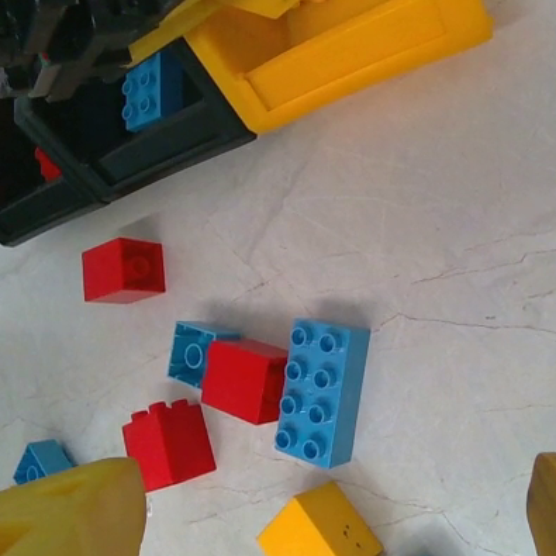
Taking the top-left corner as the origin, which would have the minimum y pixel coordinate, the red lego at (168, 441) or the red cube at (121, 269)? The red cube
Reading the picture as a north-up map, is the red cube at (121, 269) further north than the red lego at (168, 441)? Yes
The red cube at (121, 269) lands on which side, left or right, if the image is flipped side-to-side? Right
Which sideways error, right or left from the camera's view, does the gripper have when the red cube at (121, 269) is the reference? Right
